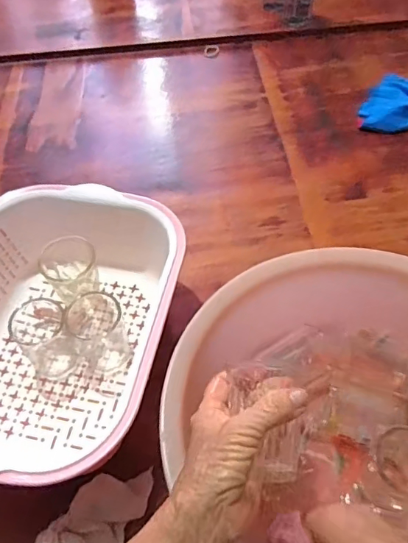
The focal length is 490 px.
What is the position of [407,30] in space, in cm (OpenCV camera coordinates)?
(38.8, -46.0, 91.9)

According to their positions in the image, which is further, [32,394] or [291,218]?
[291,218]

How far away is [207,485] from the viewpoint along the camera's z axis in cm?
31.3

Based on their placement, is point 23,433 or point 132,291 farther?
point 132,291

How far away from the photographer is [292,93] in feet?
2.696

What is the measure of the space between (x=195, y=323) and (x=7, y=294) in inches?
9.82

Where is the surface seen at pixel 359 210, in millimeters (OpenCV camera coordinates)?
(208, -83, 652)

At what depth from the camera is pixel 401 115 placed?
0.748 metres

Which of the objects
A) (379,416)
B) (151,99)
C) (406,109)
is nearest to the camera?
(379,416)

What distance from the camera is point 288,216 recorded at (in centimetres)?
65.6

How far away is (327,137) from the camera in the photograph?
2.444 ft

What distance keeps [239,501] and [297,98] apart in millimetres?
675

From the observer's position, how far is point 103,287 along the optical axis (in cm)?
57.8

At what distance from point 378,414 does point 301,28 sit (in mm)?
771

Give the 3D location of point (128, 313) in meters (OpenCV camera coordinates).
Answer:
(-0.086, 0.048, 0.556)

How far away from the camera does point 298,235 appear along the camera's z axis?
0.634 meters

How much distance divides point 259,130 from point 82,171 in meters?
0.285

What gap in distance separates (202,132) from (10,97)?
351 mm

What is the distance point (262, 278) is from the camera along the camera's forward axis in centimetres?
46.9

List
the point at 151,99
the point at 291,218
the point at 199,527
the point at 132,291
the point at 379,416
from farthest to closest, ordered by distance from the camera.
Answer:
1. the point at 151,99
2. the point at 291,218
3. the point at 132,291
4. the point at 379,416
5. the point at 199,527

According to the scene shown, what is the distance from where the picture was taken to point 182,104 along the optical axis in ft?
2.688

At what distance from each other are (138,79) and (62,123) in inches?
6.64

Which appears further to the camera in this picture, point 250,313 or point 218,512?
point 250,313
